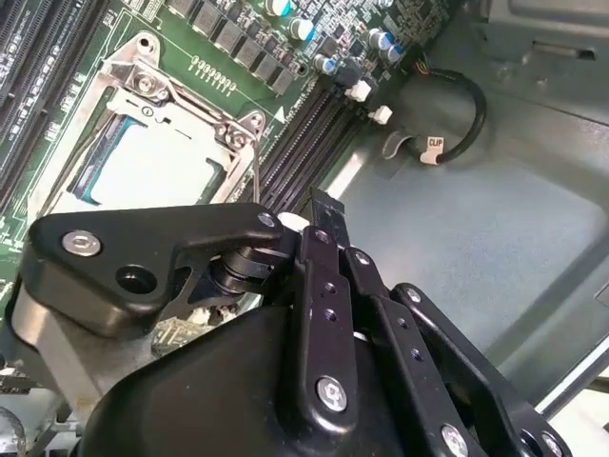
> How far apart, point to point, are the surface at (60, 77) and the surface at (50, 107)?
1.2 centimetres
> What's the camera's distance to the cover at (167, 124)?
15.7 centimetres
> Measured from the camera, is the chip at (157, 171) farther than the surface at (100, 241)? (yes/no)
yes
